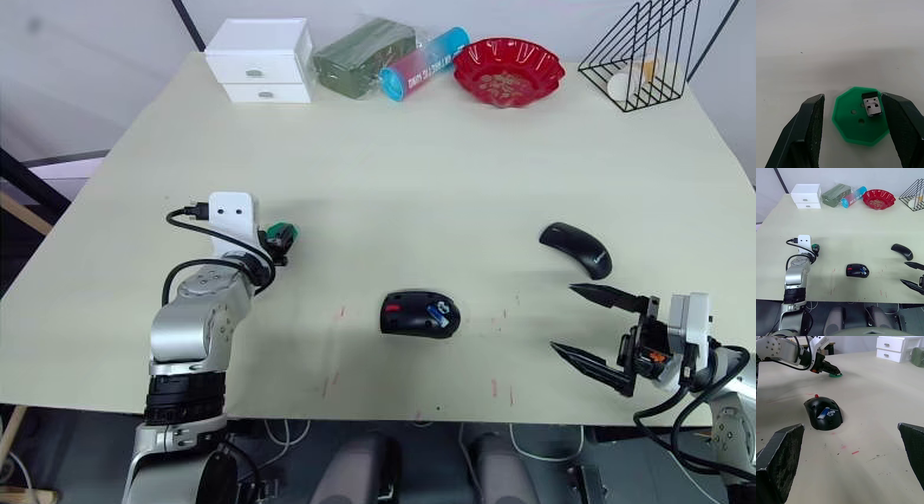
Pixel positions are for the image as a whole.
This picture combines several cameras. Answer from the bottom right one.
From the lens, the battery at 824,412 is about 24.7 centimetres away.
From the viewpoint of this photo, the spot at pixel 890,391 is 39.1 centimetres away.
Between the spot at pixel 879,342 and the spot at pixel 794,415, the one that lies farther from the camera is the spot at pixel 879,342.
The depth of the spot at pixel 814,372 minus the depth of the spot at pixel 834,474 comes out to 27.8 centimetres.
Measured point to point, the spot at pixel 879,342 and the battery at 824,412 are 68.5 centimetres apart.
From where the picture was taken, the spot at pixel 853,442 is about 22.2 centimetres away.
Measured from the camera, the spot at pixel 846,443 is 22.1 centimetres away.
